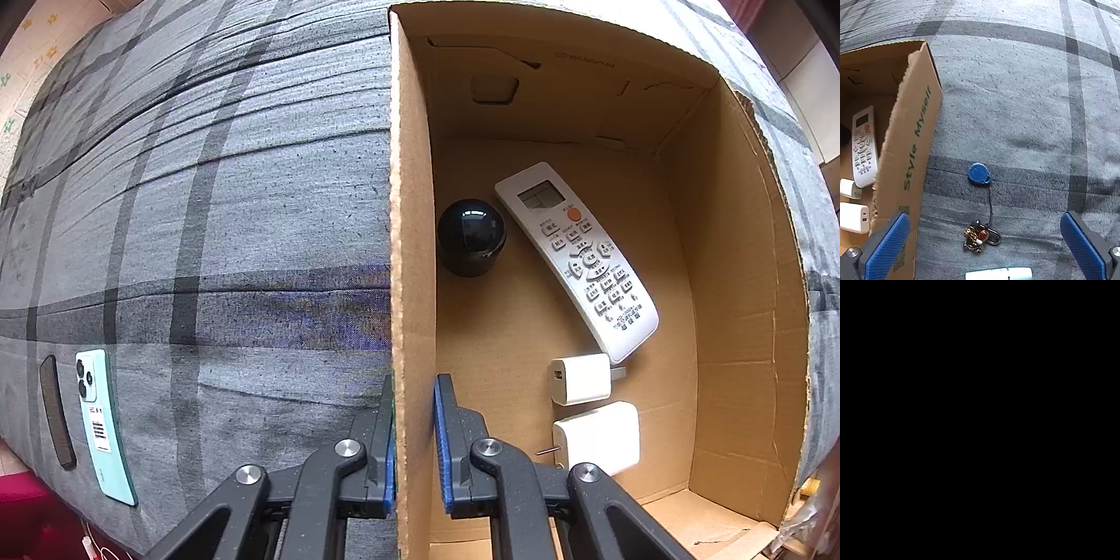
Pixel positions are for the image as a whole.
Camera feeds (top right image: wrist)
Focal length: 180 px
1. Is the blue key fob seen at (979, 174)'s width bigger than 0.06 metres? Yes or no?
no
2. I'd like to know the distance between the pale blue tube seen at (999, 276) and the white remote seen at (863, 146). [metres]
0.269
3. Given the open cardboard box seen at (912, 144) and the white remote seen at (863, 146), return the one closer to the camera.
open cardboard box
